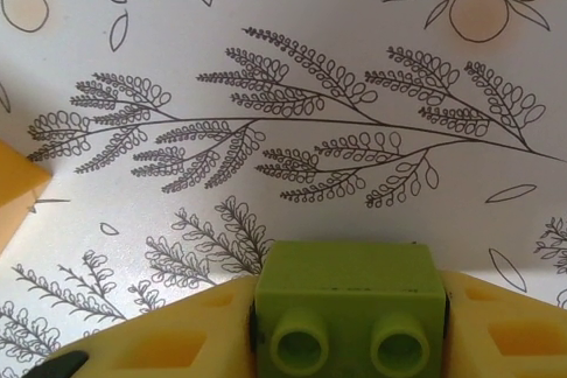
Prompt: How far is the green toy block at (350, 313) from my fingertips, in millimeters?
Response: Roughly 17 millimeters.

